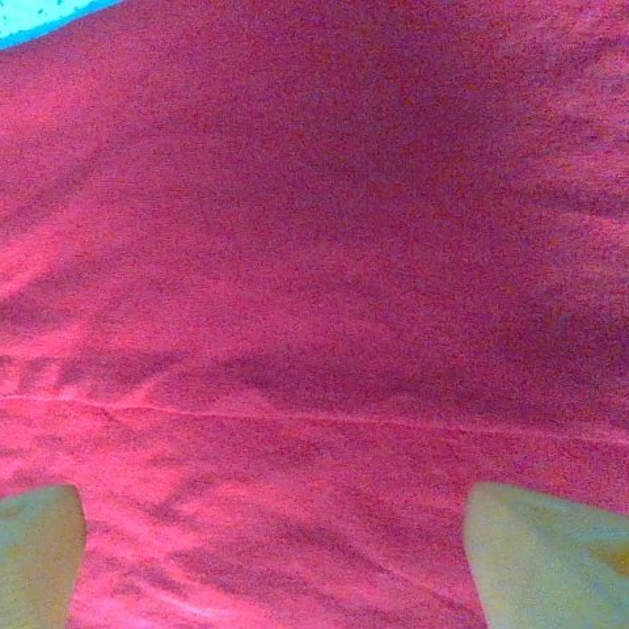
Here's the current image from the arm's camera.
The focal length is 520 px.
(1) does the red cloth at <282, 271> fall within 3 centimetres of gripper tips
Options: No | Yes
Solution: No
